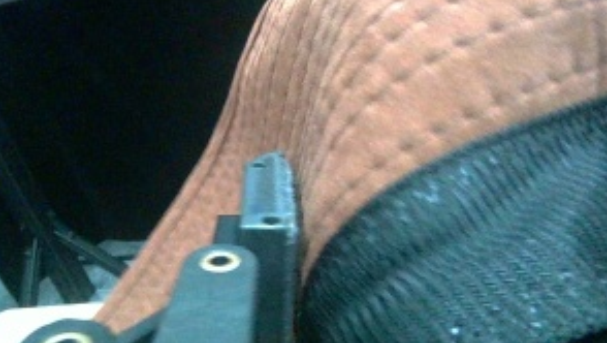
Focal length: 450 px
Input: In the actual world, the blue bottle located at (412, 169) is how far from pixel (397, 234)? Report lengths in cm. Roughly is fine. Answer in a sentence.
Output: I don't see a blue bottle.
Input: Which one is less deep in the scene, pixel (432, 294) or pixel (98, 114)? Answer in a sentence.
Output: Pixel (432, 294) is nearer the lens.
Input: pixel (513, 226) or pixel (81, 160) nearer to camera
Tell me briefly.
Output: Pixel (513, 226), by the look of it.
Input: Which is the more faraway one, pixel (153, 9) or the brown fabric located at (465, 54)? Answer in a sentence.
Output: The more distant is pixel (153, 9).
